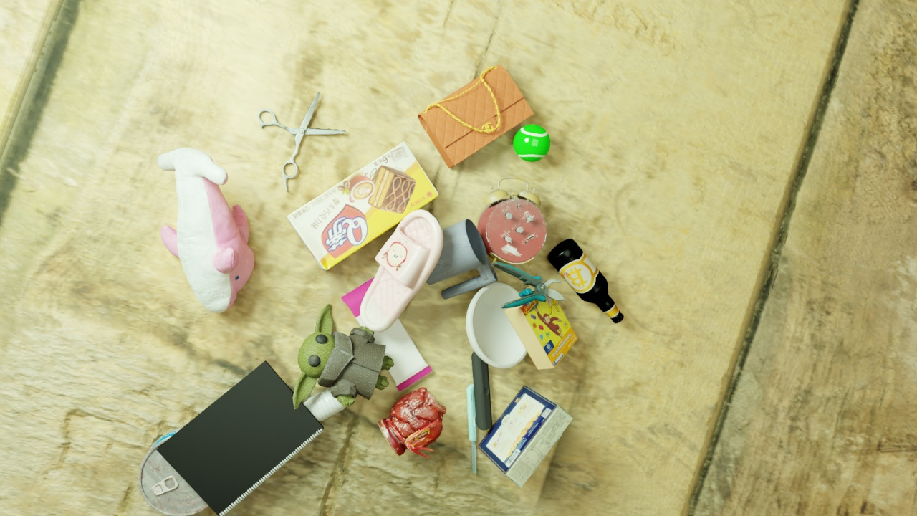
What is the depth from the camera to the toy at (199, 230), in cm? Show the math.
Opposite edges: (162, 154), (231, 305)
Real size across the line of sight ≈ 25.7 cm
Apparent size = √((231 - 162)² + (305 - 154)²) = 166 px
Focal length ≈ 660 px
Distance = focal length · real size / apparent size = 660 · 25.7 / 166 = 102.2 cm
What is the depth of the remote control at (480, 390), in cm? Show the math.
Opposite edges: (477, 354), (482, 430)
Real size across the line of sight ≈ 13.6 cm
Apparent size = √((482 - 477)² + (430 - 354)²) = 76 px
Distance = focal length · real size / apparent size = 660 · 13.6 / 76 = 118.1 cm
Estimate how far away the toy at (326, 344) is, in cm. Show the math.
Opposite edges: (329, 304), (295, 408)
Real size across the line of sight ≈ 17.9 cm
Apparent size = √((329 - 295)² + (408 - 304)²) = 109 px
Distance = focal length · real size / apparent size = 660 · 17.9 / 109 = 108.4 cm
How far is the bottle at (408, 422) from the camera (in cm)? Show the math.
Opposite edges: (443, 405), (396, 453)
Real size across the line of sight ≈ 11.3 cm
Apparent size = √((443 - 396)² + (453 - 405)²) = 67 px
Distance = focal length · real size / apparent size = 660 · 11.3 / 67 = 111.3 cm
